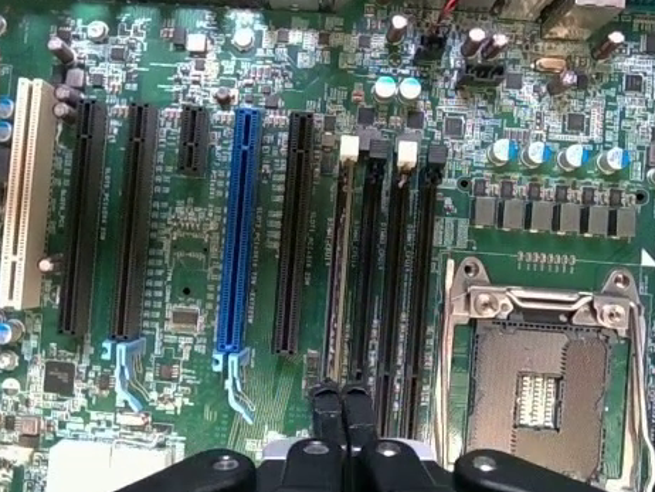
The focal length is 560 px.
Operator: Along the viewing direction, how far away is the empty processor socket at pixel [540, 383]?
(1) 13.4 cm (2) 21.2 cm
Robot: 2
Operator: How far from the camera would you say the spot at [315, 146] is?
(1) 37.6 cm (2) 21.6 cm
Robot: 2
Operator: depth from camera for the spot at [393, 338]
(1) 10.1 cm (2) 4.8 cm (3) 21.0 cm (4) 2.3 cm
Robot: 3
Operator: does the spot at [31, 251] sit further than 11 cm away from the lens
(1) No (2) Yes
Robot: 2
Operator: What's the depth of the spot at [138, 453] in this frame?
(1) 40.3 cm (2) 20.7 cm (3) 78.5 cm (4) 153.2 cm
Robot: 2
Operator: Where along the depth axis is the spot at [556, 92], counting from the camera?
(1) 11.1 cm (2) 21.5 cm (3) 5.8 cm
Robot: 2
